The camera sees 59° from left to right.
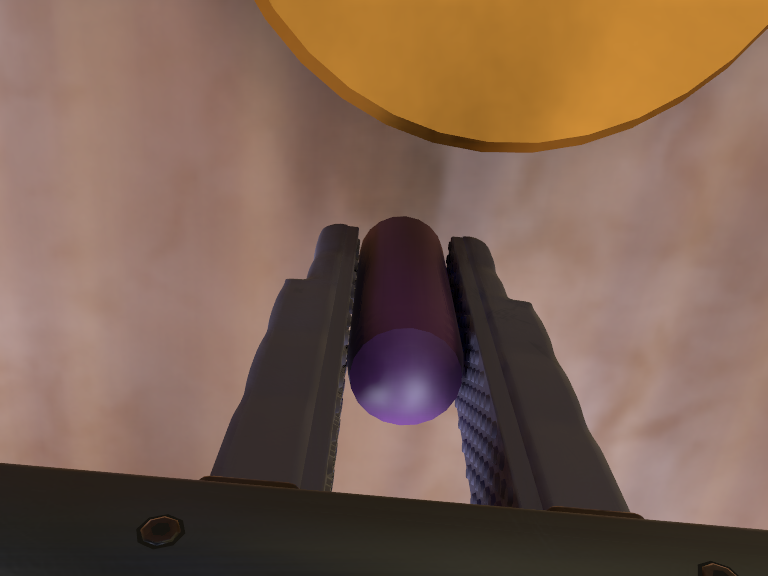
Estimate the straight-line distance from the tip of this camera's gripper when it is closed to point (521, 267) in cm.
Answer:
5.5

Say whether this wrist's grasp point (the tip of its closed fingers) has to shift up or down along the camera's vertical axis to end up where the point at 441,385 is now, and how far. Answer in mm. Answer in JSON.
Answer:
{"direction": "down", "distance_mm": 27}

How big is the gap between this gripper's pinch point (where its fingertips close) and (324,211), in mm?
41

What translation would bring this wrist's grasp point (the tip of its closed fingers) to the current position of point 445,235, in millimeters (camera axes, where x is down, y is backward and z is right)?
(-12, -29, 16)

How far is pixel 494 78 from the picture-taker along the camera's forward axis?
148mm

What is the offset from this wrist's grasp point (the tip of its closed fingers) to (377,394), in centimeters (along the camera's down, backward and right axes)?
(2.8, 6.5, -0.6)

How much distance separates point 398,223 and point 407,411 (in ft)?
0.242

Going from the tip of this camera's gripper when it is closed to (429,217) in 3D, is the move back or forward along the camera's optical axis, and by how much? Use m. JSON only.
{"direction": "forward", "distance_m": 0.026}

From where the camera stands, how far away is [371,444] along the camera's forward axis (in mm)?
272

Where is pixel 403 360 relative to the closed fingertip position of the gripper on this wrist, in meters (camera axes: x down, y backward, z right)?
(0.021, 0.068, -0.001)

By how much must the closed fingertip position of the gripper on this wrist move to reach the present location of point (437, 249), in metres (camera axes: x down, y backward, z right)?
(-0.005, 0.012, 0.010)

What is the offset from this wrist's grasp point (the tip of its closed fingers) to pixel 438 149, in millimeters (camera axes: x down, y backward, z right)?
(-39, -17, 13)

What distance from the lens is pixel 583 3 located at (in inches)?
5.59

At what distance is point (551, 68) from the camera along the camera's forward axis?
0.147m

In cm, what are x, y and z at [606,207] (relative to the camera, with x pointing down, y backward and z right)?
(-2.7, -23.2, 7.6)

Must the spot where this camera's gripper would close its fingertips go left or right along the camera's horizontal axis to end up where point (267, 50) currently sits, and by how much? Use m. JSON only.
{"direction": "left", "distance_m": 0.041}

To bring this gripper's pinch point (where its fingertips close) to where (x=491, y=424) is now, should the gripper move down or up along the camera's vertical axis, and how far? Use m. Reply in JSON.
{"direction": "down", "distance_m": 0.029}

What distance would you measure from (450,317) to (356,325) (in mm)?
21

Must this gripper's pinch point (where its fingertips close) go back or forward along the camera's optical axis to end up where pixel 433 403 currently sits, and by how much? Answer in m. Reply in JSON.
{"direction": "back", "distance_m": 0.064}

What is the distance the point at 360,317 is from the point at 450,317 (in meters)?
0.020
